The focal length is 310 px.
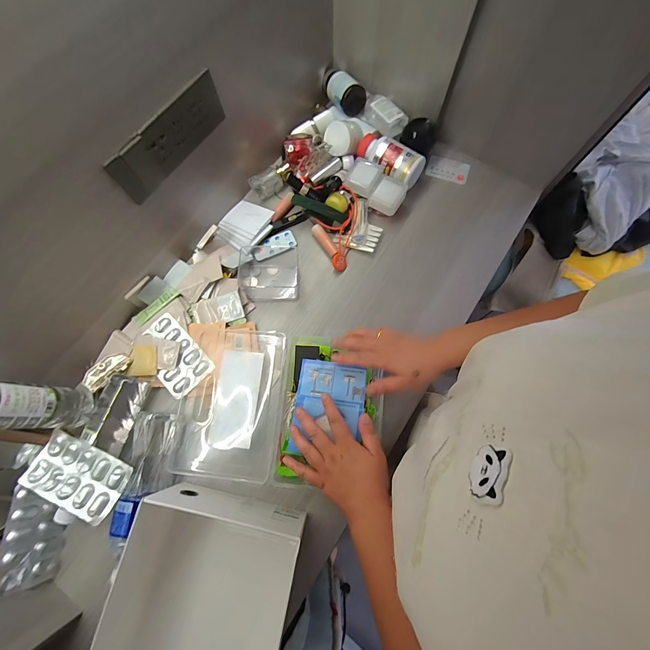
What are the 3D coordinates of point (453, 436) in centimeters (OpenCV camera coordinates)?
(12.1, 10.5, 29.6)

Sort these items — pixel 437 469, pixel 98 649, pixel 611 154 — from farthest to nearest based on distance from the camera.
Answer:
pixel 611 154 > pixel 98 649 > pixel 437 469

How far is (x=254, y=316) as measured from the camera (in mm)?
575

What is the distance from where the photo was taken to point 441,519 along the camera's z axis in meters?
0.247

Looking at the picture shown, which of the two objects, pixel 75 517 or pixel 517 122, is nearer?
pixel 75 517

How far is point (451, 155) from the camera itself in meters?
0.672

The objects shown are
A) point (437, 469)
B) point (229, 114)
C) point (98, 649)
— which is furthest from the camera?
point (229, 114)

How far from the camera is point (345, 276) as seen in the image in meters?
0.600

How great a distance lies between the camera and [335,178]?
60.7 centimetres

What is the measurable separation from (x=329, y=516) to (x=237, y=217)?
1.835ft

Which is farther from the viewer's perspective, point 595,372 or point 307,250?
point 307,250

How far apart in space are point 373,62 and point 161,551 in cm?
96.8

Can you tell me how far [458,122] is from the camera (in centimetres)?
66.0

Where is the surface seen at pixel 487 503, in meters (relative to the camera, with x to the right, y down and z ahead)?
(0.115, 0.127, 0.222)

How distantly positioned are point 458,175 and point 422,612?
0.699 meters

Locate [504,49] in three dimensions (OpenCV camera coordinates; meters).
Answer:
(0.289, -0.442, 0.505)

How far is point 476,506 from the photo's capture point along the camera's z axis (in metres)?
0.230

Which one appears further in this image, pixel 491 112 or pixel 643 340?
pixel 491 112

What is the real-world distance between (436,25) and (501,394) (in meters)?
0.594

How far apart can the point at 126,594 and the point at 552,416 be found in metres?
0.635

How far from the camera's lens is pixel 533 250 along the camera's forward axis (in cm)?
81.8

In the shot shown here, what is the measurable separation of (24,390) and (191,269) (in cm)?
29.0

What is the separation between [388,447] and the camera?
0.566 metres
